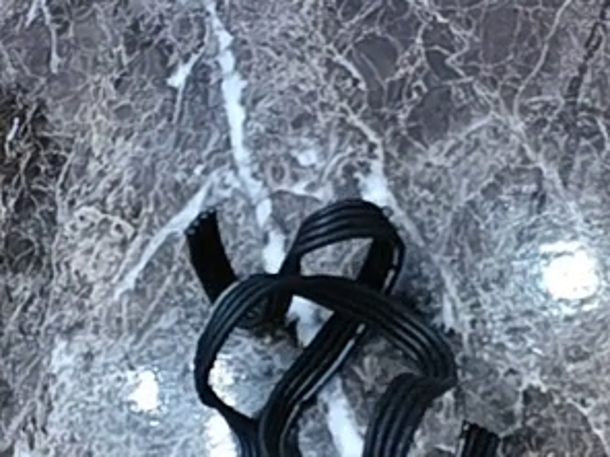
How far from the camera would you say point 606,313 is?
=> That's 12 cm.
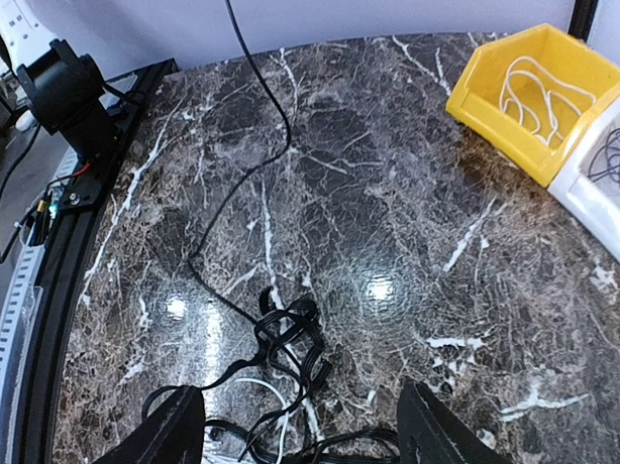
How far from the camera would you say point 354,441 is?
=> That's 19 cm.
